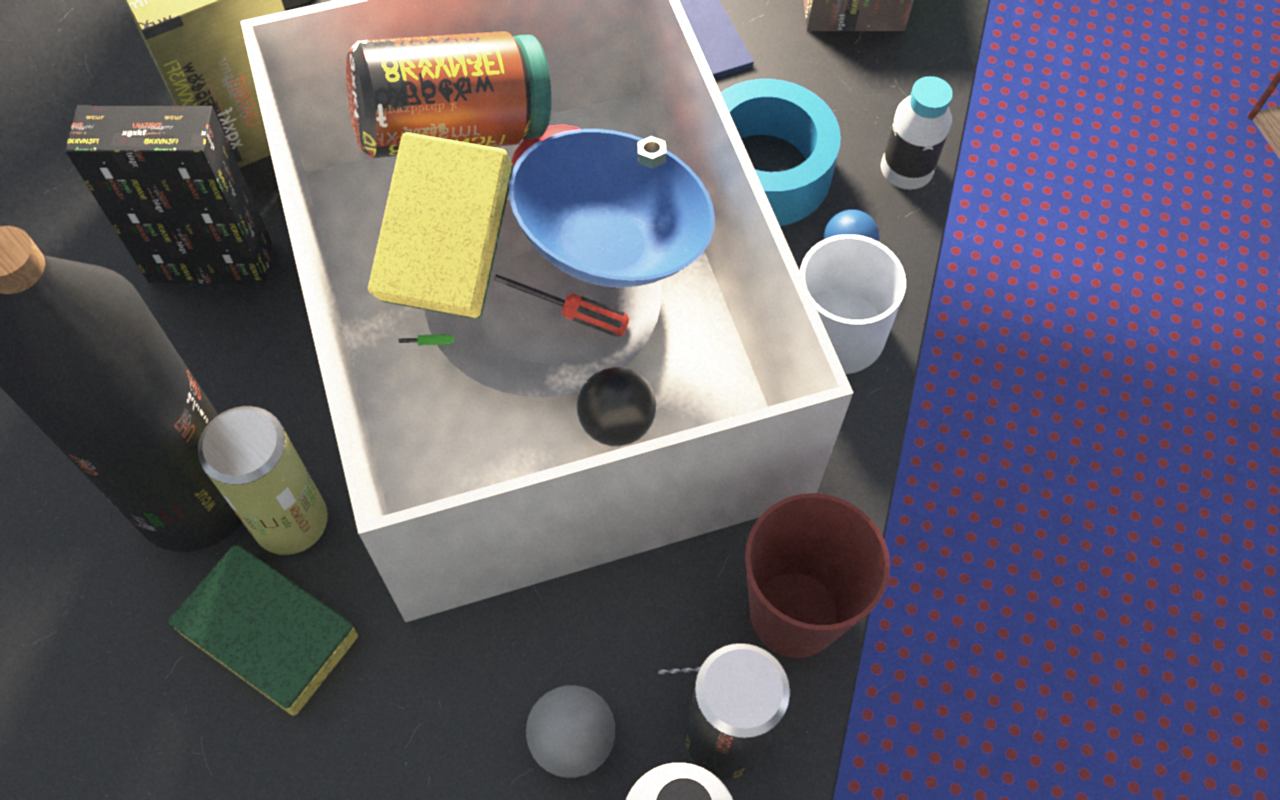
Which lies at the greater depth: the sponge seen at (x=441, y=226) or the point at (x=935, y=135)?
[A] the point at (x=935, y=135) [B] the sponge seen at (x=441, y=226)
A
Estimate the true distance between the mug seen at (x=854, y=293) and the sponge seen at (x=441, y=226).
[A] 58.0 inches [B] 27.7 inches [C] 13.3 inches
C
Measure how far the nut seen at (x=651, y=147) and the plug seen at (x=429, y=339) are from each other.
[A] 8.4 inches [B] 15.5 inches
A
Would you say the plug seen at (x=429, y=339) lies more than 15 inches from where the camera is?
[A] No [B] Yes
B
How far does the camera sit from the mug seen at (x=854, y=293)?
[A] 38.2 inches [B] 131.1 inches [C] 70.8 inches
A
